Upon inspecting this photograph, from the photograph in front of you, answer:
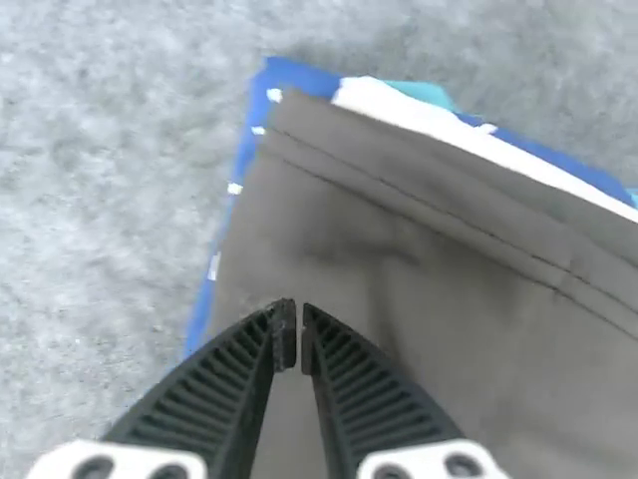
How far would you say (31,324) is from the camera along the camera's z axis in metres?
0.20

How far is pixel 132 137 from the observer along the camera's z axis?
0.18 meters

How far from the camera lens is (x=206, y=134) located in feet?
0.61

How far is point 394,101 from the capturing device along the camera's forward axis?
0.465 ft

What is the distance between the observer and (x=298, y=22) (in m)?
0.18

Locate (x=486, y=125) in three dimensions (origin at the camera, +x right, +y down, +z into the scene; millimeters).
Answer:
(58, -42, 166)

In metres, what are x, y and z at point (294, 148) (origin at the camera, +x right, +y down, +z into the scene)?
(-0.012, -0.031, 0.151)

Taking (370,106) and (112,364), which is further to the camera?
(112,364)

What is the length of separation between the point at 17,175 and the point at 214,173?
78 mm

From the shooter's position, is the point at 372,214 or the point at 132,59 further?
the point at 132,59

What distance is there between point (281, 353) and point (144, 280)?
105 mm

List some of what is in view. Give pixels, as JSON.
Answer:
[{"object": "folded dark grey shirt", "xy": [449, 300]}]

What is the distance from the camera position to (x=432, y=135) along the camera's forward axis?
5.59 inches

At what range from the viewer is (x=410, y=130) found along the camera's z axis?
14.2 centimetres

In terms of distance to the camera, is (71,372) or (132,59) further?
(71,372)

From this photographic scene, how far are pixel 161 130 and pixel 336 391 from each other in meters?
0.14

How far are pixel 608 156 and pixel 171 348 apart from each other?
0.22 m

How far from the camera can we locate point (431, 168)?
14.4 centimetres
